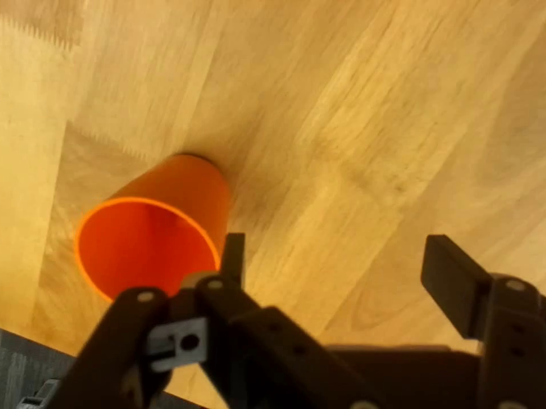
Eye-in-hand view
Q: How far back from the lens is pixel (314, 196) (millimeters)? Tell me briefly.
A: The camera is separated from pixel (314, 196) by 281 millimeters.
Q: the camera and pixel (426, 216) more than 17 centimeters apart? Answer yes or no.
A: Yes.
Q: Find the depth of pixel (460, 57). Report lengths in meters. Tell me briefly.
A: Pixel (460, 57) is at a depth of 0.231 meters.
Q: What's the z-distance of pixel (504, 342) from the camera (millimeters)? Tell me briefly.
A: Pixel (504, 342) has a depth from the camera of 91 millimeters.
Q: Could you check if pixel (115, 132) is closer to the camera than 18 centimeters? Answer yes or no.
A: No.
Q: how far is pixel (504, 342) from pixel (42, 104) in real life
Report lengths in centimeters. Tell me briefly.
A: As the crow flies, pixel (42, 104) to pixel (504, 342) is 28.8 centimeters.
